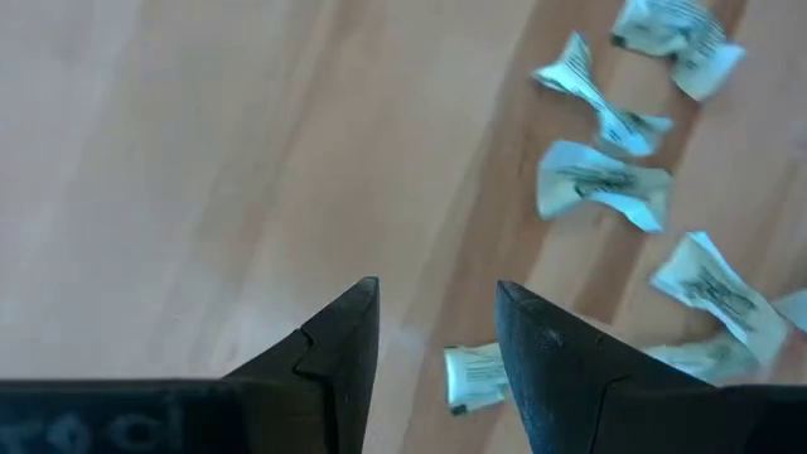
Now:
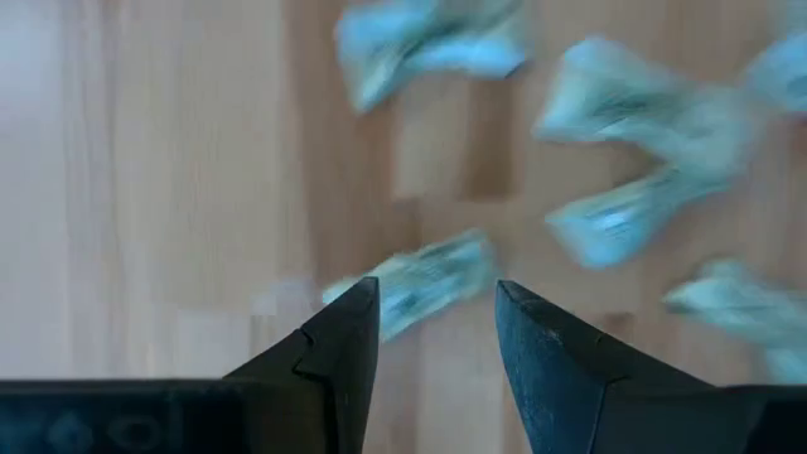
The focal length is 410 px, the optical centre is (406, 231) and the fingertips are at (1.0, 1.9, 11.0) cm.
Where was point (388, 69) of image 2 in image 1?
[567, 195]
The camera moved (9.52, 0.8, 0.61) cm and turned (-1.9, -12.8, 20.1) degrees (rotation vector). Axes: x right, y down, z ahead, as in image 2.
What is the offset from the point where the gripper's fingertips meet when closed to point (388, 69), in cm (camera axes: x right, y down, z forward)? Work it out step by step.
Same point in image 1: (567, 195)
Lens distortion: small
Without the rotation = (567, 195) rotated by (1.9, 12.8, -20.1) degrees = (655, 99)
Disparity in x = 655 - 388 = 267 px
Pixels from centre = 655 - 406 = 249 px
Depth = (focal length × move right - pixels from centre × move ahead) / disparity = (410 × 9.52 - 249 × 0.61) / 267 = (3903.2 - 151.89) / 267 = 3751.31 / 267 = 14.0 cm
Right of the camera = (x - centre x) × depth / focal length = (388 - 406) × 14.0 / 410 = -0.6 cm
Down from the camera = (y - centre y) × depth / focal length = (69 - 231) × 14.0 / 410 = -5.5 cm
Offset = (right, down, depth) - fingertips = (-0.6, -5.5, 14.0) - (1.0, 1.9, 11.0) = (-1.6, -7.4, 3.0) cm
Is that point where the fingertips would close? no
